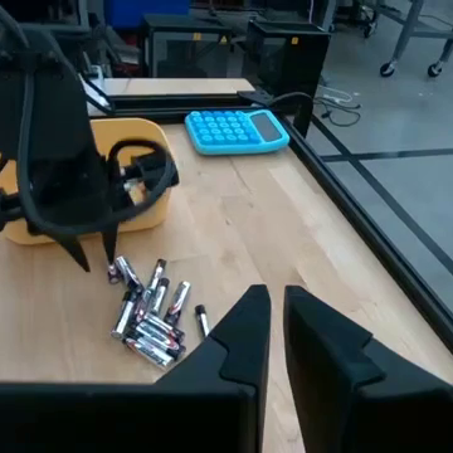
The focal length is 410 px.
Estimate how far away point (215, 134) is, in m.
0.642
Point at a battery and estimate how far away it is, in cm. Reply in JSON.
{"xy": [181, 293], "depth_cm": 41.3}
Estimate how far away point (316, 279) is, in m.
0.468
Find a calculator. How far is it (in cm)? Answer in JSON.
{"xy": [227, 132], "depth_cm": 65.0}
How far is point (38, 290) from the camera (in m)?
0.404
